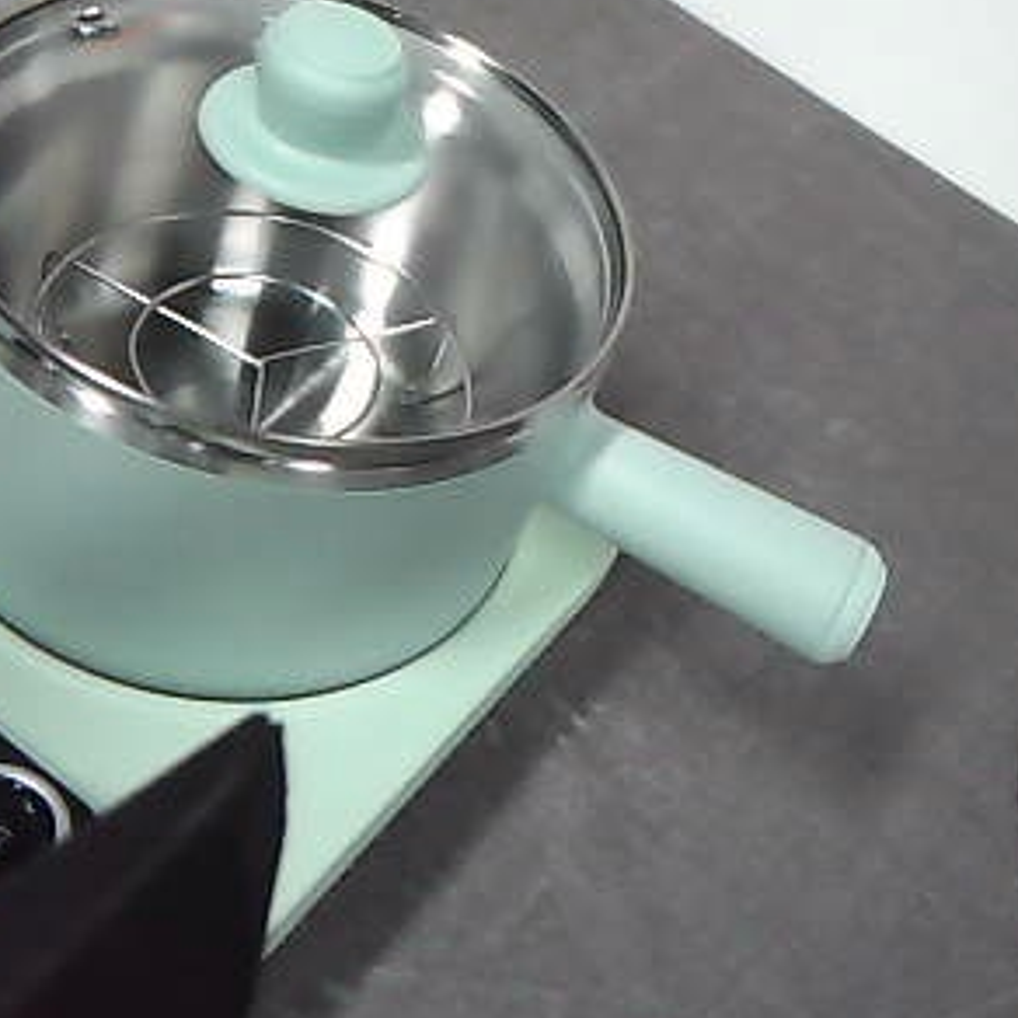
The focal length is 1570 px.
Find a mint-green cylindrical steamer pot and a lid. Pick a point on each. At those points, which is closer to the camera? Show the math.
Mint-green cylindrical steamer pot: at (312, 312), depth ≈ 40.0 cm
Lid: at (231, 127), depth ≈ 33.0 cm
Depths: 33.0 < 40.0
Answer: lid
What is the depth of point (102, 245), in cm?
38.3
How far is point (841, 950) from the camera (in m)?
0.435
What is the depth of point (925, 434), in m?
0.600
